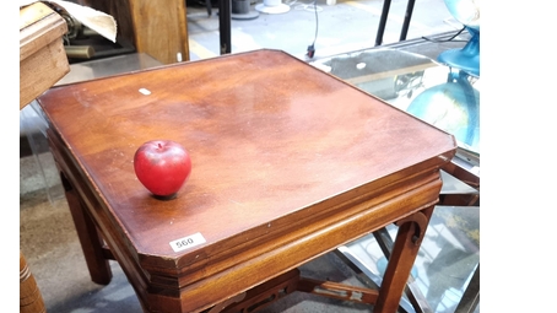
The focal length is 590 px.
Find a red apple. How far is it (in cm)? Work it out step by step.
Location: (162, 167)
Edges: (147, 141), (177, 192)
Size in the image = sqrt((177 - 147)^2 + (192 - 141)^2) = 59 px
Actual size: about 7.5 cm
Distance = focal length * actual size / size in the image = 590 * 7.5 / 59 = 75.0 cm
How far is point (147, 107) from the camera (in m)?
0.987
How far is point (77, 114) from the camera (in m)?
0.958
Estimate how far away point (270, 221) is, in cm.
76.5
